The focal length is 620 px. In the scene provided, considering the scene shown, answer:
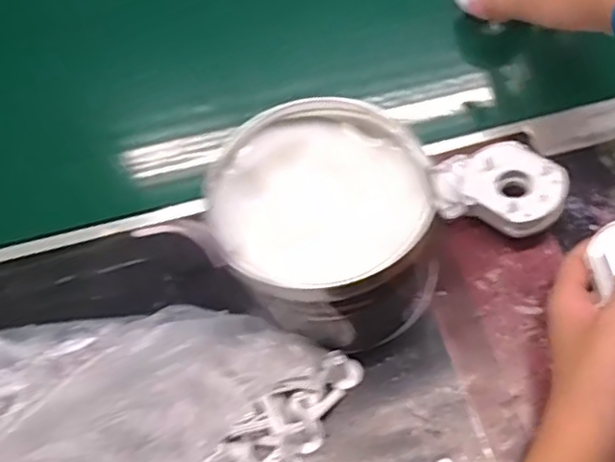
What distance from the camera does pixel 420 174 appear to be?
1.225ft

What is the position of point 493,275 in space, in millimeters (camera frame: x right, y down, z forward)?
(132, 32, 424)

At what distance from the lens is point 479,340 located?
39.9cm

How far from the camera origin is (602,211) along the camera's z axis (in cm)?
43.1

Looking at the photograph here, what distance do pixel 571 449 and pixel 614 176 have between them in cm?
24.4

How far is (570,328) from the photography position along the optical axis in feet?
1.097

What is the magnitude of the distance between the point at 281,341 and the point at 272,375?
2.1 centimetres

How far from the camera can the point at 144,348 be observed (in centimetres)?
39.5

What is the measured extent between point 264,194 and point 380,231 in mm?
71

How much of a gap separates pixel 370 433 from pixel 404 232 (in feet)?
0.427

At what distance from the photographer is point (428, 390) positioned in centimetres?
39.0

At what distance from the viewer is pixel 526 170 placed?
427mm

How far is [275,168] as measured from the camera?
1.291ft

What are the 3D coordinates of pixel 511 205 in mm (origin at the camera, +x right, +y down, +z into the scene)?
(139, -17, 408)

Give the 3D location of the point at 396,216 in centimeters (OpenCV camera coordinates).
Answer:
(5.4, -0.7, 36.4)

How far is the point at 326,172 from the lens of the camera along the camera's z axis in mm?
388
